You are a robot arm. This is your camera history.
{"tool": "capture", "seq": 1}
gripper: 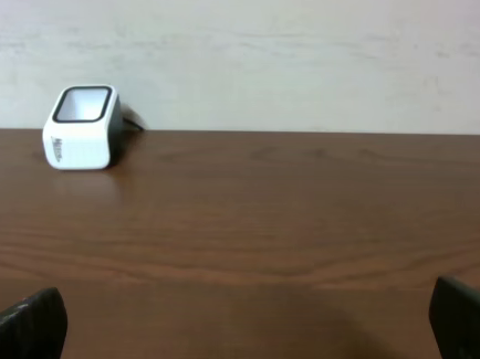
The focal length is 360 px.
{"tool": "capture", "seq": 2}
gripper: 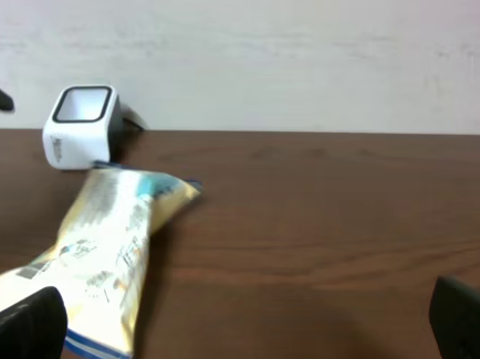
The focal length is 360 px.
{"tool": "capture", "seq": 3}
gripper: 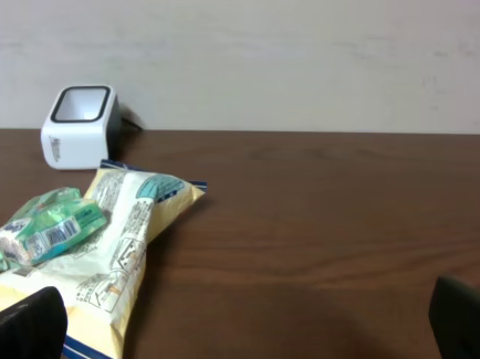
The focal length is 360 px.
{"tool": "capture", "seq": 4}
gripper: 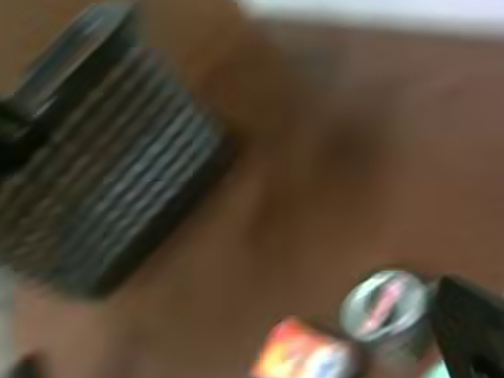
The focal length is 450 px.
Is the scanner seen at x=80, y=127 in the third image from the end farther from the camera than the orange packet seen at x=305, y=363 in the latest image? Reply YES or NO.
YES

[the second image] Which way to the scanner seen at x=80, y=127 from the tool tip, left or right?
left

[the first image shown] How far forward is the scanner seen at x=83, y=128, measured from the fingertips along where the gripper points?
roughly 385 millimetres

